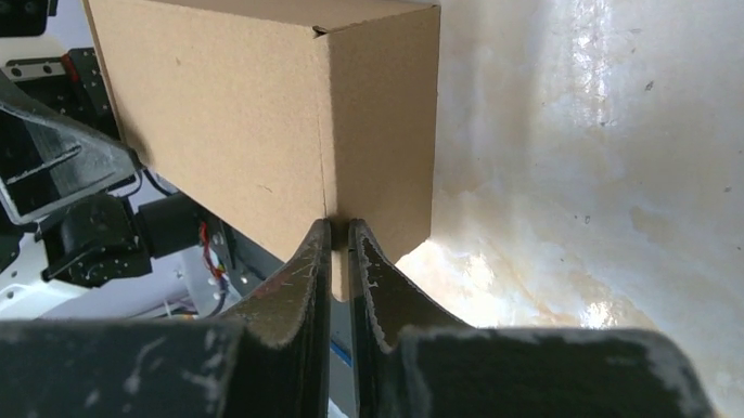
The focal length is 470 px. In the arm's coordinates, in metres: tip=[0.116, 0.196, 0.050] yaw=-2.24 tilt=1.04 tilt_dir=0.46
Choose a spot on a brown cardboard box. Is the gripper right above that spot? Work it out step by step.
Brown cardboard box: at (270, 82)
Going straight down, the gripper lands at: (400, 204)
Offset right in the image: about -0.025 m
Offset up in the image: about 0.041 m
Image right, in the arm's axes = (cos(yaw), sin(yaw)) = (cos(-2.24), sin(-2.24)) = (-0.620, -0.784)
Image up, in the arm's axes = (-sin(yaw), cos(yaw)) = (0.784, -0.620)
Move = offset right * image right + offset up * image up = -0.025 * (-0.620, -0.784) + 0.041 * (0.784, -0.620) = (0.048, -0.006) m
New position = tip + move = (0.116, 0.196) + (0.048, -0.006) = (0.164, 0.190) m
Length of the move = sqrt(0.048^2 + (-0.006)^2) = 0.048 m
Lined up (within 0.02 m)? 0.048 >= 0.02, so no
